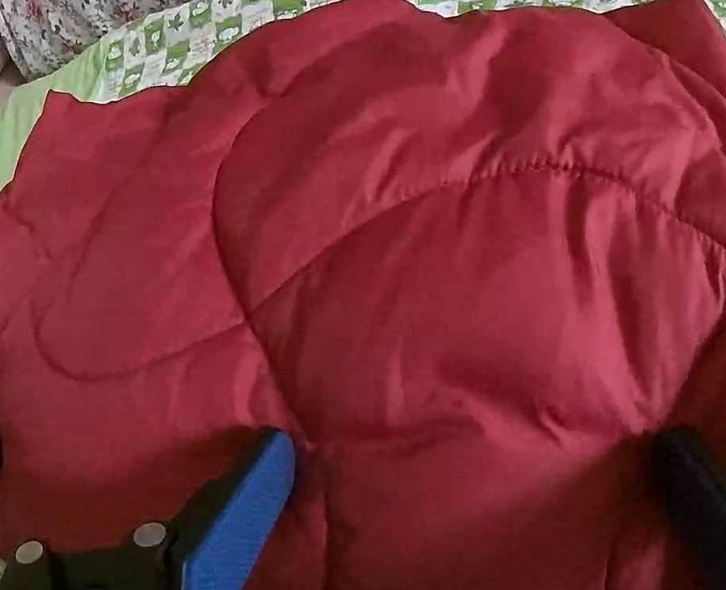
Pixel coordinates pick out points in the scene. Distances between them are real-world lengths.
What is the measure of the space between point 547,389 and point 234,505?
65 mm

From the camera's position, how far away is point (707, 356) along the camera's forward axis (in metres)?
0.089

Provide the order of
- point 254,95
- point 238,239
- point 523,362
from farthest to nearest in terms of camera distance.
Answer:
point 254,95 > point 238,239 > point 523,362

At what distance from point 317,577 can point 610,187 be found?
117mm

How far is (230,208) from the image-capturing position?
0.471 feet

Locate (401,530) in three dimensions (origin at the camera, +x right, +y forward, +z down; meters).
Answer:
(0.006, 0.090, 0.047)

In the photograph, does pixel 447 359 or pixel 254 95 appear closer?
pixel 447 359

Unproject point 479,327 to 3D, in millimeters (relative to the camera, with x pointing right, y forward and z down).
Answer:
(24, 97, 7)

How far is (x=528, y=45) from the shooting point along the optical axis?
0.143m

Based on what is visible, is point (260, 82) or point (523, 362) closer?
point (523, 362)

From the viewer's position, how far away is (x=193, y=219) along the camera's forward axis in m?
0.148

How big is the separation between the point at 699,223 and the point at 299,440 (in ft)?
0.367

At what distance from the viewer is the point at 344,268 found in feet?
0.380

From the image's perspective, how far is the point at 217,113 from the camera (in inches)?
7.39

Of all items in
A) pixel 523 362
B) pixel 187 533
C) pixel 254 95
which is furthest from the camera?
pixel 254 95

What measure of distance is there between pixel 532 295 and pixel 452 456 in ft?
0.124

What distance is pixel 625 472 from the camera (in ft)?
0.275

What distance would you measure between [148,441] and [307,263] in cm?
6.3

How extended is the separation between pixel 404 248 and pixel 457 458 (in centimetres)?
4.9

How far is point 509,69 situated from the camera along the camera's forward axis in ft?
0.456

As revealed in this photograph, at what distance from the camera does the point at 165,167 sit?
17.3cm

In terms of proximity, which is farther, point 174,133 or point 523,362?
point 174,133

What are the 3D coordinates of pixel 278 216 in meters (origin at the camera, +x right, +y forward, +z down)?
(-0.024, 0.132, -0.021)
